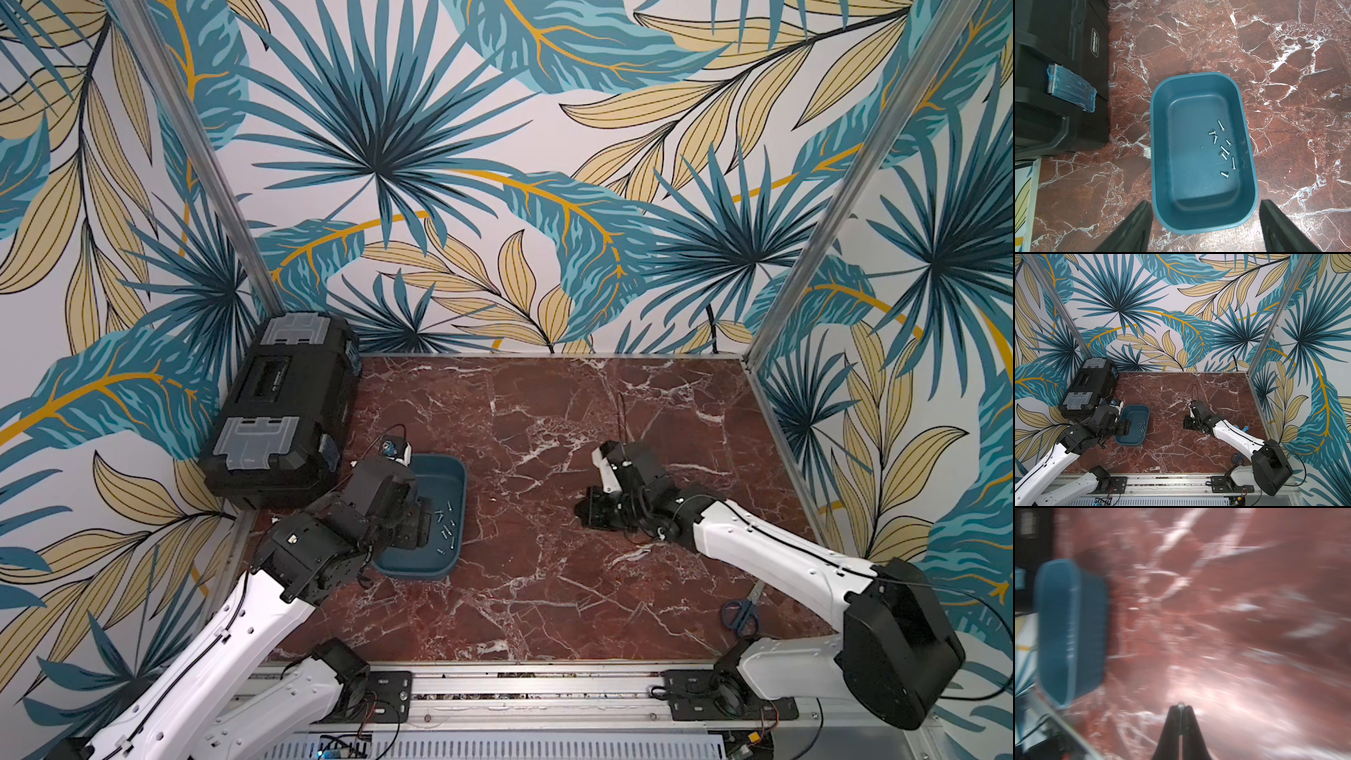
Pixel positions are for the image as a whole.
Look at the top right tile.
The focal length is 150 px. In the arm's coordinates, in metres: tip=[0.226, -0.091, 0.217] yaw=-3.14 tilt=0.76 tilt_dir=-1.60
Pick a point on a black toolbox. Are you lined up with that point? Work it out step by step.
Black toolbox: at (1039, 70)
Where the gripper would land if lowered straight down: (1202, 181)
Gap right in the picture ≈ -0.214 m
Gap up in the picture ≈ 0.136 m
Picture right, in the arm's axes = (cos(yaw), sin(yaw)) = (cos(-3.14), sin(-3.14)) = (-1.000, -0.002)
Picture up, in the arm's axes = (-sin(yaw), cos(yaw)) = (0.002, -1.000)
Move = gap right × picture right + gap up × picture up = -0.214 × (-1.000, -0.002) + 0.136 × (0.002, -1.000) = (0.214, -0.136) m
Target = tip + move = (0.226, -0.091) + (0.214, -0.136) = (0.440, -0.227) m
Length of the move = √(0.214² + (-0.136)²) = 0.254 m
Lined up (within 0.02 m)? 0.254 ≥ 0.02, so no
